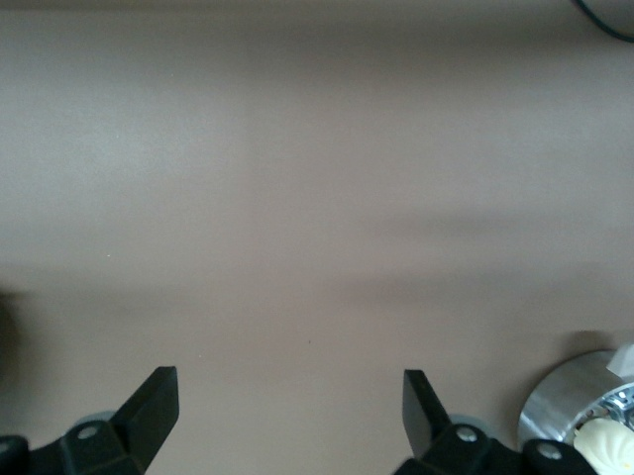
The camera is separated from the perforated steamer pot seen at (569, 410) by 46cm.
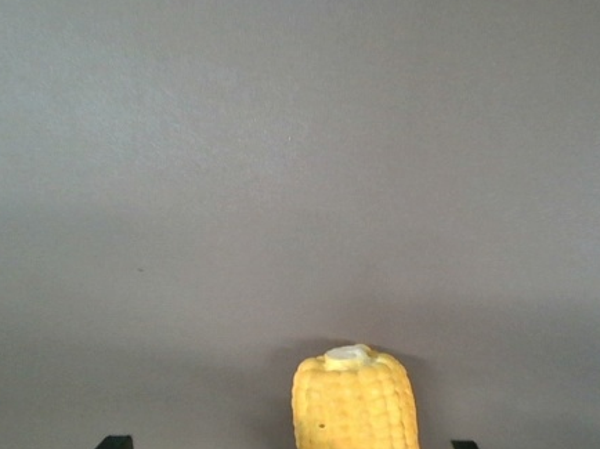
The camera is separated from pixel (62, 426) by 26cm.
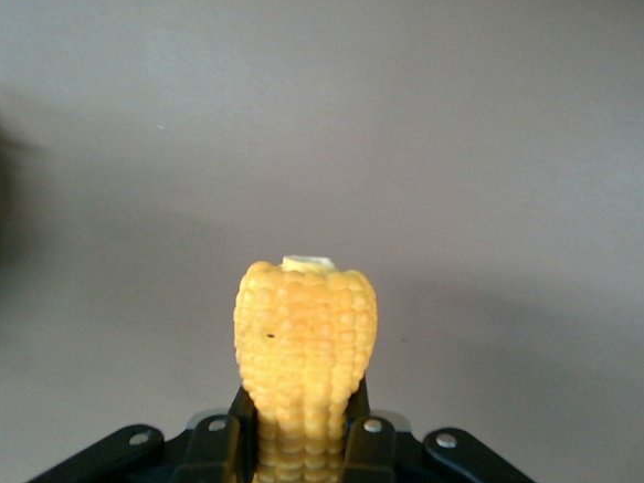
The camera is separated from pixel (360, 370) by 13cm.
